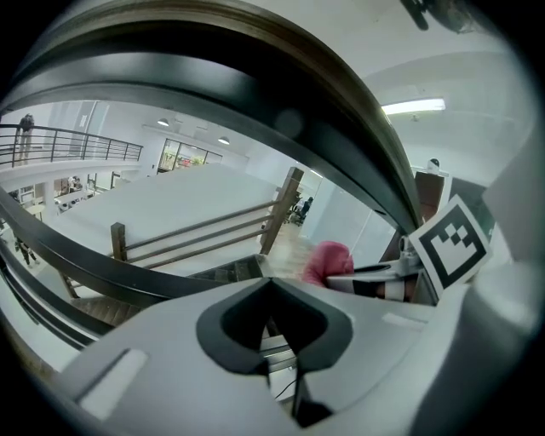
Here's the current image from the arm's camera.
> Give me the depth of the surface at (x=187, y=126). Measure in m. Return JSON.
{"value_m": 3.80}
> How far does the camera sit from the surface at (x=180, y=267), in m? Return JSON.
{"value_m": 1.39}
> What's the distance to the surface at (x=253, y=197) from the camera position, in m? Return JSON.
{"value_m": 1.45}
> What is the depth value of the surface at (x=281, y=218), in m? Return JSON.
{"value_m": 1.57}
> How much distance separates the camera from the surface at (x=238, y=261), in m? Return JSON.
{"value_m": 1.55}
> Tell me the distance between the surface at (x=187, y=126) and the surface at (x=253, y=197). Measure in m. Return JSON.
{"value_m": 4.97}
